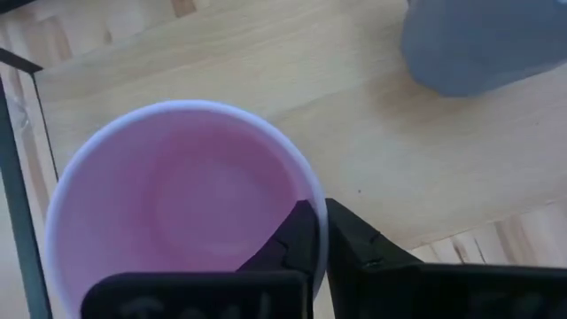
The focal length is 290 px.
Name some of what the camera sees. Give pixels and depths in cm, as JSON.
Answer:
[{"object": "lilac mug", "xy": [178, 204], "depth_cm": 12.8}]

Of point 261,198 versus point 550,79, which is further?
point 550,79

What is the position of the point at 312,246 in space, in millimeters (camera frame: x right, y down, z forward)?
(7, 21, 71)

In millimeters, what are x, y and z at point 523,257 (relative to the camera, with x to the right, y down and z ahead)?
(249, 100, 297)

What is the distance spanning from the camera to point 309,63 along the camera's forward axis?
0.18 m

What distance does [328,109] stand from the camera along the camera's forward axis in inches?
6.98

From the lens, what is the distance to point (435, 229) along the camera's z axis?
16.6cm

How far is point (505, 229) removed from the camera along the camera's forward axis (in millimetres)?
301

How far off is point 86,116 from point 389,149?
0.641 ft

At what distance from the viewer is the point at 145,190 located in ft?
0.39

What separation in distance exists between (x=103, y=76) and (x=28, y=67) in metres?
0.05

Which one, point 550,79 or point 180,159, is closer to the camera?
point 180,159

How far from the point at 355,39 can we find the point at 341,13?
0.064ft

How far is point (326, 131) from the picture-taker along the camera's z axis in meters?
0.18

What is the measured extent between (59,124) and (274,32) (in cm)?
15.4

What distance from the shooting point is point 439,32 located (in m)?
0.15

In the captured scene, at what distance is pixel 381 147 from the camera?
0.17 m

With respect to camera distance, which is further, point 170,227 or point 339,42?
point 339,42
